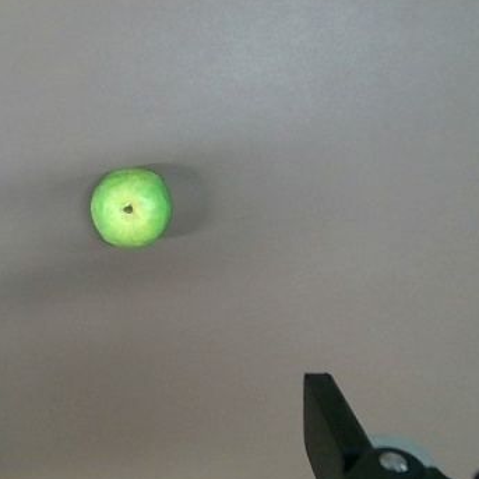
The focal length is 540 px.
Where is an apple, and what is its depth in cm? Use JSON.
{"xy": [131, 200], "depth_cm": 50.3}
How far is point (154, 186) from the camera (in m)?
0.513
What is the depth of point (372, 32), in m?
0.532
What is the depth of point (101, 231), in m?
0.518
